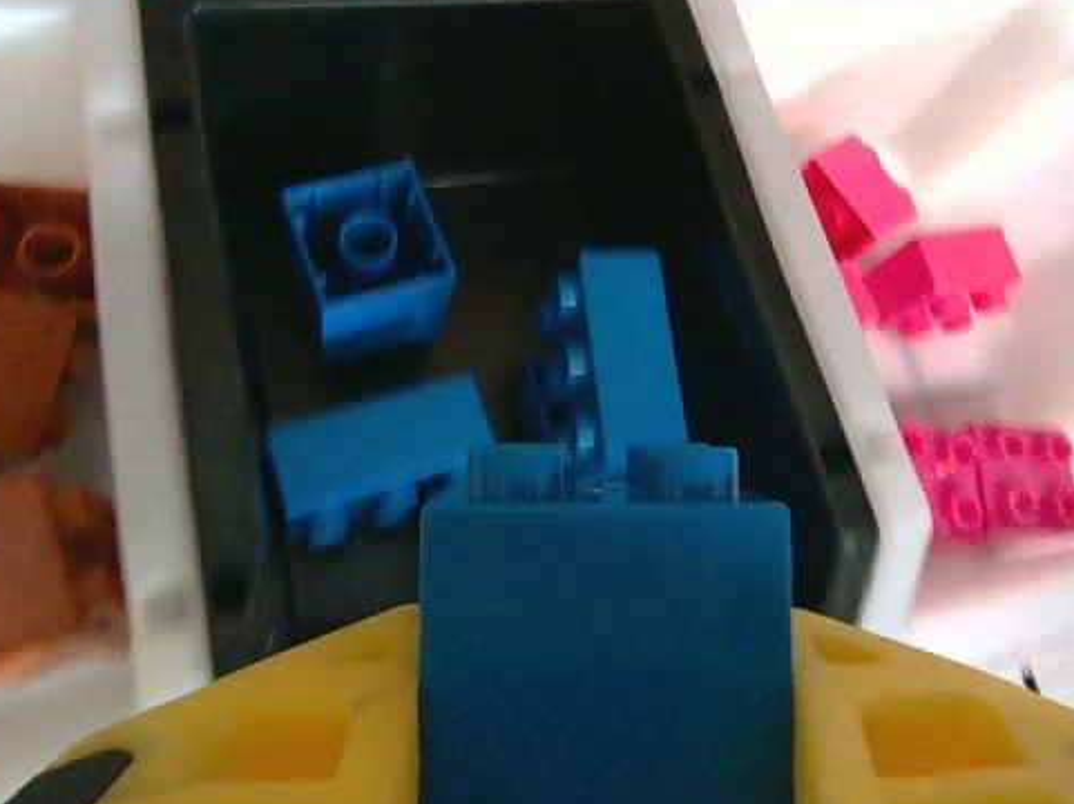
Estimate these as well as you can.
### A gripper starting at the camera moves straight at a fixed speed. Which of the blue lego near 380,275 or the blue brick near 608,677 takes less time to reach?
The blue brick.

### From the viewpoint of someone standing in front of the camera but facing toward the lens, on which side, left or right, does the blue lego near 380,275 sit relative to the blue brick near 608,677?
Right.

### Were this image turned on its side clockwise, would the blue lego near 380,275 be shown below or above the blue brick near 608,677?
Above.

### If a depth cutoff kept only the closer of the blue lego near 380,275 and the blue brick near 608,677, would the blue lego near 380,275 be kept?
No.

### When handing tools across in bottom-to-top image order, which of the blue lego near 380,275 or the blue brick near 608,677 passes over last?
The blue lego.

